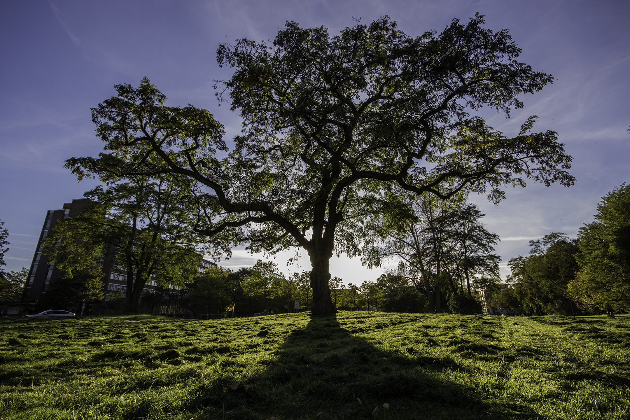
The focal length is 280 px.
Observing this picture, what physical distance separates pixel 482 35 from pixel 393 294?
61.6 m

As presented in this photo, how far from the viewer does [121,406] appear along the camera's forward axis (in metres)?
2.40

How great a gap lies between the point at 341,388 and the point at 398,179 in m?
13.7

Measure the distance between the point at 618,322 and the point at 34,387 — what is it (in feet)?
47.9

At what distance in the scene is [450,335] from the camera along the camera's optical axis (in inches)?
255

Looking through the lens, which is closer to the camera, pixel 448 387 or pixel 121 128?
pixel 448 387

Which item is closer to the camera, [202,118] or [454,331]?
[454,331]

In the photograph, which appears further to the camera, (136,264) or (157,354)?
(136,264)

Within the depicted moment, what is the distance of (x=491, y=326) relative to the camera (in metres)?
8.53

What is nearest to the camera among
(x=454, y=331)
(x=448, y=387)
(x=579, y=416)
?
(x=579, y=416)

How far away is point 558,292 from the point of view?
43719mm

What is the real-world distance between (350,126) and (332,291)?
5038 cm

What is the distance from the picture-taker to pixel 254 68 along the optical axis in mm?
13852

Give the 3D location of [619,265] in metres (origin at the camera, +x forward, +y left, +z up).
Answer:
(25.20, -27.87, -5.08)

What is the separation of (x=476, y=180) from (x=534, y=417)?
15683mm

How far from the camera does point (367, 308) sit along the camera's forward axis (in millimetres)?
63594

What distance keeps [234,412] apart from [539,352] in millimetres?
4876

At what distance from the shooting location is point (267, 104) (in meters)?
15.8

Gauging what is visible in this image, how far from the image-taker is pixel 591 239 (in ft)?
99.6

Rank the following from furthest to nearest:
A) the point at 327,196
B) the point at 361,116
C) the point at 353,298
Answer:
the point at 353,298 > the point at 327,196 > the point at 361,116

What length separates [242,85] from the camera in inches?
561

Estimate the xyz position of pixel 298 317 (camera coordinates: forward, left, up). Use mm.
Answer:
(14922, 875, -5832)

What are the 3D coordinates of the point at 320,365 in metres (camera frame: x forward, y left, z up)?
(3.91, -0.08, -2.21)
